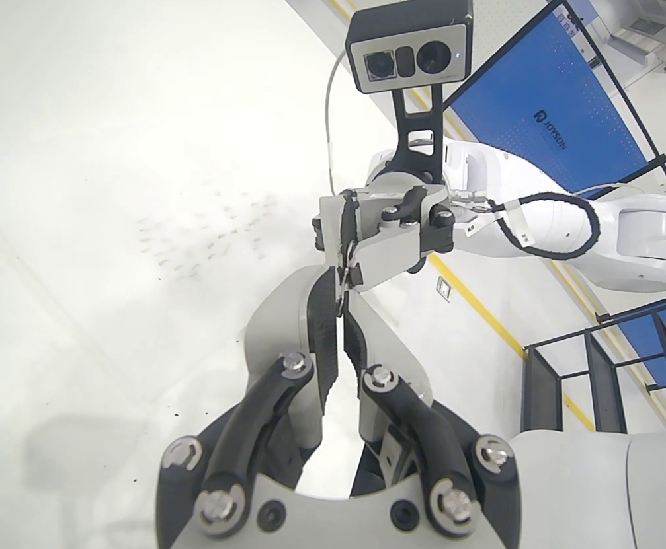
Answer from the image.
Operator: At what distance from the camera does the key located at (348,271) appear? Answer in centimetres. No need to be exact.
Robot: The camera is 15 cm from the key located at (348,271).
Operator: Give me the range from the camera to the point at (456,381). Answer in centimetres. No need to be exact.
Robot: 162 cm or so.
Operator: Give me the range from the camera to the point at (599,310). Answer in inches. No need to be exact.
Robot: It's 150 in away.
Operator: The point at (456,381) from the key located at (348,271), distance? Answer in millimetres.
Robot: It's about 1699 mm.
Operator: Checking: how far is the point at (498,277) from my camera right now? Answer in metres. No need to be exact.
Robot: About 2.46 m from the camera.
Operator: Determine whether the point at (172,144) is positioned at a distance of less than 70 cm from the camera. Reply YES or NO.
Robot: YES
